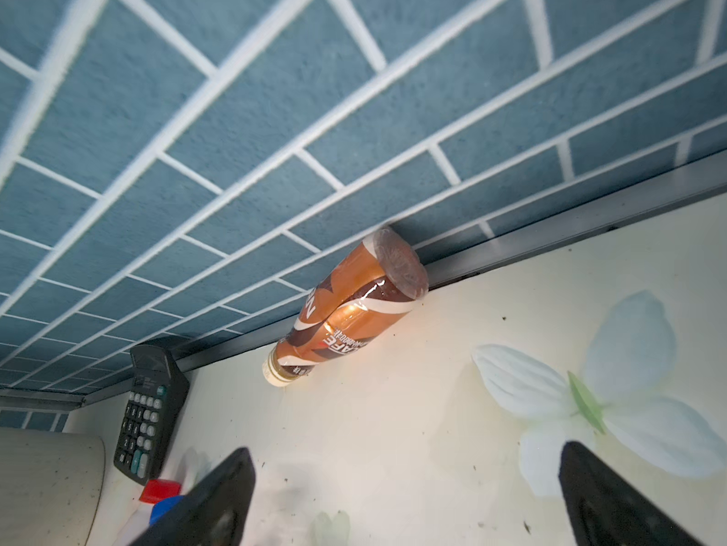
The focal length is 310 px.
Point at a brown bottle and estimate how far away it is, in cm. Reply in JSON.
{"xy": [351, 310], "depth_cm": 21.0}
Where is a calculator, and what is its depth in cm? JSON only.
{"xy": [151, 409], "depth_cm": 38.5}
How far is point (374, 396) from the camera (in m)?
0.240
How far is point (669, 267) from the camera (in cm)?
16.7
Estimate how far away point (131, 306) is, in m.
0.324
